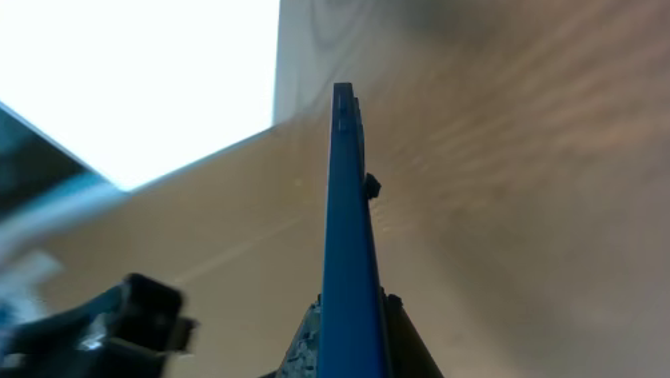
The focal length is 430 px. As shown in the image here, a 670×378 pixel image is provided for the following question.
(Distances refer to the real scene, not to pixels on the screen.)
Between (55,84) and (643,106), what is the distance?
58.9 cm

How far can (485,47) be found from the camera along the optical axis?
10.58 inches

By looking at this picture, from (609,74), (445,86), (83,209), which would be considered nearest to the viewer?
(609,74)

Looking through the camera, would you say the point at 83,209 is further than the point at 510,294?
Yes

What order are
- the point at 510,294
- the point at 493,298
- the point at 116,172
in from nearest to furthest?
the point at 510,294 < the point at 493,298 < the point at 116,172

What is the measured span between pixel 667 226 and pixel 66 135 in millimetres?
719

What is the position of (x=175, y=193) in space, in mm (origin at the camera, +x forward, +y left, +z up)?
(966, 354, -8)

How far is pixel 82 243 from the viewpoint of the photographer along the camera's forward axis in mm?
921

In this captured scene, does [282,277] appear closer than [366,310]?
No

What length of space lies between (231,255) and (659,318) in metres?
0.834

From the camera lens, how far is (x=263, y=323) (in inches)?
37.38

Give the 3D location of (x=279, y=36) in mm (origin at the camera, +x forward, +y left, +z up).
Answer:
(637, 82, 226)

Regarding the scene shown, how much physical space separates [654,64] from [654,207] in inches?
2.97

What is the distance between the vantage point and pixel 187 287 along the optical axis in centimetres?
94.1

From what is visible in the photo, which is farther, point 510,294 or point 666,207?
point 510,294

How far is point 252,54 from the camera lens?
656 millimetres

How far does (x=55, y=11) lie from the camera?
41.7cm

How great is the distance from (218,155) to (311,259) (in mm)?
319

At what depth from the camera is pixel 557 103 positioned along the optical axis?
238 mm

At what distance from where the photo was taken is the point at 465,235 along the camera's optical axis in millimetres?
408

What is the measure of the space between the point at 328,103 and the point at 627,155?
0.409 metres

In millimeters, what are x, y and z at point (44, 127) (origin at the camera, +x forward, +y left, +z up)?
(594, 399, 85)

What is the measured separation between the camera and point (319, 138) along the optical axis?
69.7 centimetres
